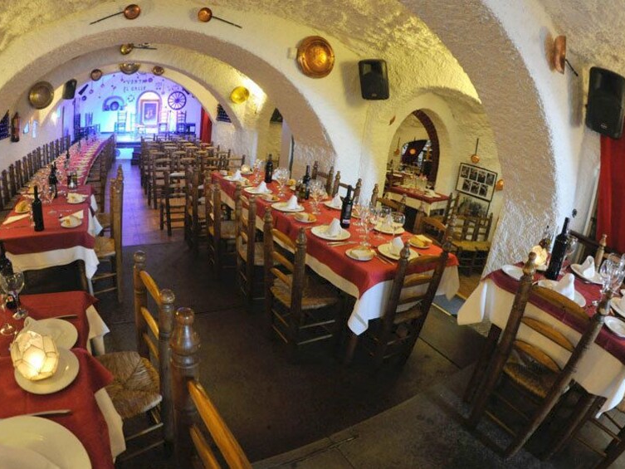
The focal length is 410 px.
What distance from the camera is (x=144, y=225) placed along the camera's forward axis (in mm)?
6338

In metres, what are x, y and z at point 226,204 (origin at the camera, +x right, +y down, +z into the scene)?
(-1.28, -0.44, 5.98)

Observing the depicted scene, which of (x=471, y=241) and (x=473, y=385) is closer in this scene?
(x=473, y=385)

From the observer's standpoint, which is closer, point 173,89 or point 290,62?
point 290,62

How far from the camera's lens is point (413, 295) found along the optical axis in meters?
3.14

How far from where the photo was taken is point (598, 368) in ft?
8.03

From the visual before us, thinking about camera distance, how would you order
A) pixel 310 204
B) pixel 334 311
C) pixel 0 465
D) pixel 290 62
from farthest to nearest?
pixel 290 62 → pixel 310 204 → pixel 334 311 → pixel 0 465

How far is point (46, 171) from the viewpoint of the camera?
585cm

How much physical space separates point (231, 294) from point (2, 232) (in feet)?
6.81

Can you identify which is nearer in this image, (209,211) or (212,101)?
(209,211)

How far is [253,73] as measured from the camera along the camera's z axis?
6199mm

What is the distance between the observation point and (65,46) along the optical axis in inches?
166

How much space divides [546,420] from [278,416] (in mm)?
1850

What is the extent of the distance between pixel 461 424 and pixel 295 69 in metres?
4.74

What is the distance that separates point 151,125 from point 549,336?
16676mm

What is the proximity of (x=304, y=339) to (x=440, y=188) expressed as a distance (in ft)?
16.5

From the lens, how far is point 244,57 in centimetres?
560

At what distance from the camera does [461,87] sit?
529 centimetres

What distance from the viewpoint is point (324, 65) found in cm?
571

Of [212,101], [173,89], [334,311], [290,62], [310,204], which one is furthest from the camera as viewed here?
[173,89]

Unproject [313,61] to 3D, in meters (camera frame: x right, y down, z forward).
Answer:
(0.00, -2.36, 5.64)

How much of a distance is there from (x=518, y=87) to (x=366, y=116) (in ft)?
10.2

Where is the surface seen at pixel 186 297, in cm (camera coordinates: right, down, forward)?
(-128, 64, 405)
